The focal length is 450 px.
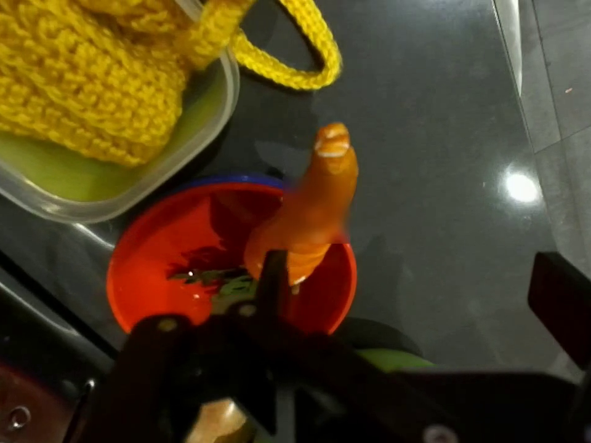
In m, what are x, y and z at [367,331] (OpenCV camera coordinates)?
(0.060, 0.092, 0.372)

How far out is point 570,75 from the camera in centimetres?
121.9

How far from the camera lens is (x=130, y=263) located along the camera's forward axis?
270 millimetres

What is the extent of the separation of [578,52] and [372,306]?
1.212 metres

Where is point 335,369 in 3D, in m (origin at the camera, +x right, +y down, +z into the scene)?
(0.008, 0.028, 0.086)

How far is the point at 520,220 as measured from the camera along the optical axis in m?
0.325

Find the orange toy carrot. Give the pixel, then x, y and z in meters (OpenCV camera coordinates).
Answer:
(319, 202), at (0.009, -0.007, 0.171)

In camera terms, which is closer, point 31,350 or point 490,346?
point 31,350

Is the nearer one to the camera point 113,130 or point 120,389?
point 120,389

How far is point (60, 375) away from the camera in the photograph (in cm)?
30.3

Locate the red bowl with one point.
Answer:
[162,227]

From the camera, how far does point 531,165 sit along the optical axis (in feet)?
0.987

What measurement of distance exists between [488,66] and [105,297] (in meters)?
0.296

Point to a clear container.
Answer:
[223,105]

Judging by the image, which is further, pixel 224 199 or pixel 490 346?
pixel 490 346

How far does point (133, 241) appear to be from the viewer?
256 mm

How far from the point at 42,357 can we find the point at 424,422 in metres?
0.294

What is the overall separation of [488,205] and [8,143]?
11.26 inches

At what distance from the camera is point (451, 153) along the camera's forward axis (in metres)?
0.290

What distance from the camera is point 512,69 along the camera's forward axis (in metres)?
0.264
